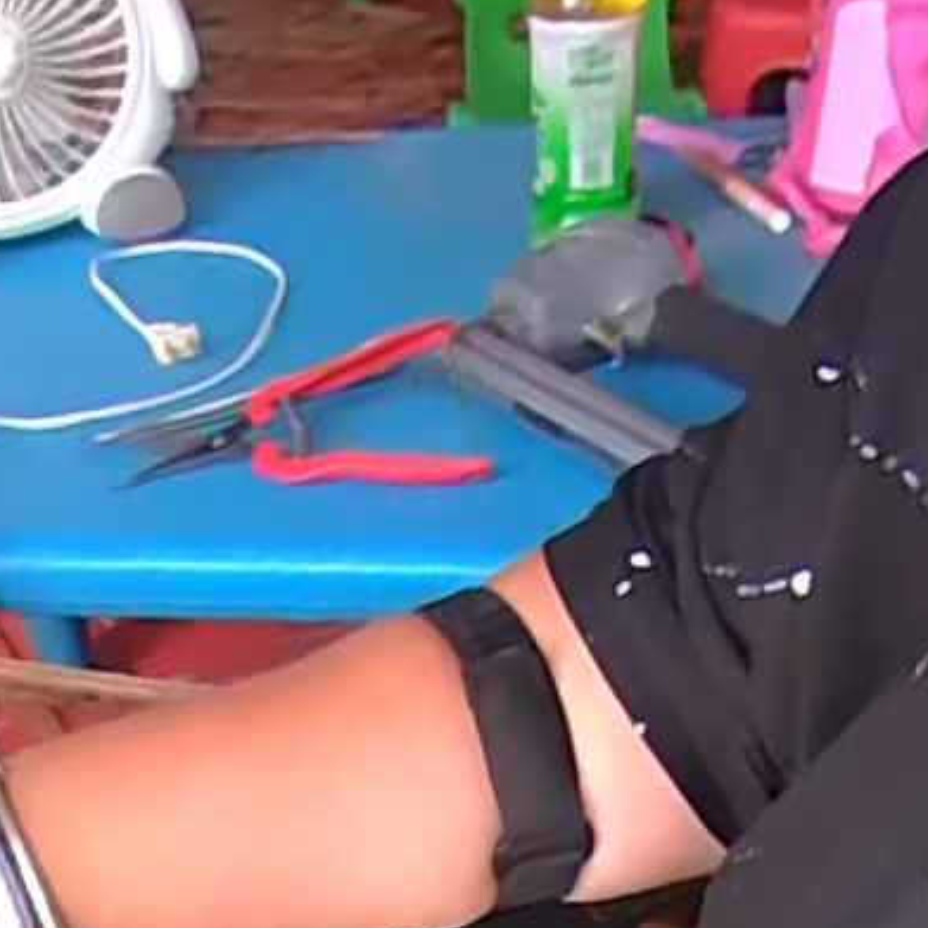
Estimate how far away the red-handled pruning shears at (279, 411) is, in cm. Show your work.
Opposite edges: (107, 438), (446, 346)
Physical size across the view ≈ 17.0 cm
Size in the image = √((446 - 107)² + (438 - 346)²) = 351 px
Focal length ≈ 1460 px
Depth = focal length · physical size / size in the image = 1460 · 17.0 / 351 = 70.7 cm
